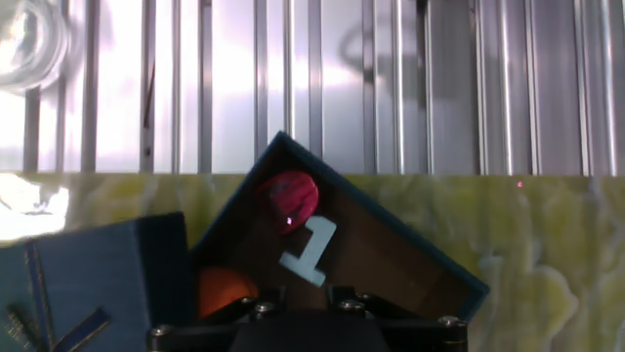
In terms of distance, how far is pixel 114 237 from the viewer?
0.701 ft

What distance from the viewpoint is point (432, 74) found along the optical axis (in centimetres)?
32.6

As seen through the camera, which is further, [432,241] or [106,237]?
[432,241]

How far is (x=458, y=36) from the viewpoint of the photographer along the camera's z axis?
1.079ft

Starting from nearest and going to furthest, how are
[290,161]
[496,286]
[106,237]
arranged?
[106,237] < [290,161] < [496,286]

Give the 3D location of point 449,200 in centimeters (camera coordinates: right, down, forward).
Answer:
(9.6, 2.1, 31.8)

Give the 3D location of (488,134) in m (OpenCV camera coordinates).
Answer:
(0.127, -0.028, 0.325)

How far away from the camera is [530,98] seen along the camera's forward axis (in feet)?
1.076

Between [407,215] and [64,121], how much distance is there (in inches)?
9.86

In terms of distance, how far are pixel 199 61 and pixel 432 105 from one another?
172mm

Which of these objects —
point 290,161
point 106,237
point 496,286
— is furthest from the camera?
point 496,286

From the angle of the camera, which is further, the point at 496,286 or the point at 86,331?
the point at 496,286

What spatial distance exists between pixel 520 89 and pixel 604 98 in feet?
0.213

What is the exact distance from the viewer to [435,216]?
1.038ft

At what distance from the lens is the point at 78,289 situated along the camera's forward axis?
225 millimetres

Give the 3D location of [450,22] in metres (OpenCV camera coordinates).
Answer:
(0.100, -0.111, 0.329)

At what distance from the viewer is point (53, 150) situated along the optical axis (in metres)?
0.309

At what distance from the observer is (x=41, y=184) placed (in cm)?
30.5

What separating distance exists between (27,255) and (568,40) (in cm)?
38.6

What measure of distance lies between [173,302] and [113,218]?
0.382ft

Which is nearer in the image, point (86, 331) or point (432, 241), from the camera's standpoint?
point (86, 331)

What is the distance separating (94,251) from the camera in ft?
0.720

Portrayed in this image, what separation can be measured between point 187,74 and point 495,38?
228mm
